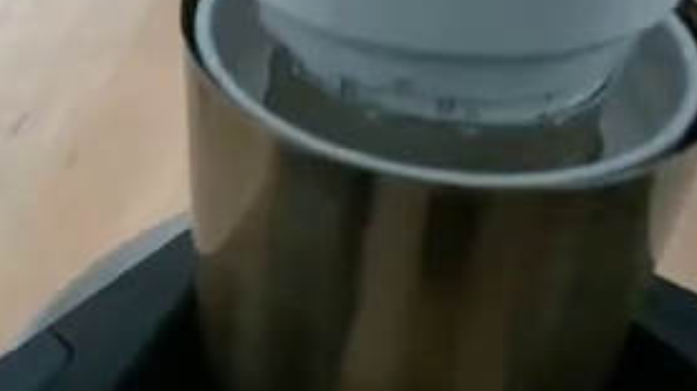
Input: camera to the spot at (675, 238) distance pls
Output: 6.4 inches
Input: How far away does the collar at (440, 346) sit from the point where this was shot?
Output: 2.4 inches
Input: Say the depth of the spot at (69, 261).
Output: 6.0 inches
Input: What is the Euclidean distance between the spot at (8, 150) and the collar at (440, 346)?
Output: 5.5 inches
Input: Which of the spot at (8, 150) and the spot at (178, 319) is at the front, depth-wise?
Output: The spot at (178, 319)
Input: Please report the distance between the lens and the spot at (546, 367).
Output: 2.6 inches
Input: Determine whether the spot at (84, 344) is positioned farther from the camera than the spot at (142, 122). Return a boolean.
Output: False
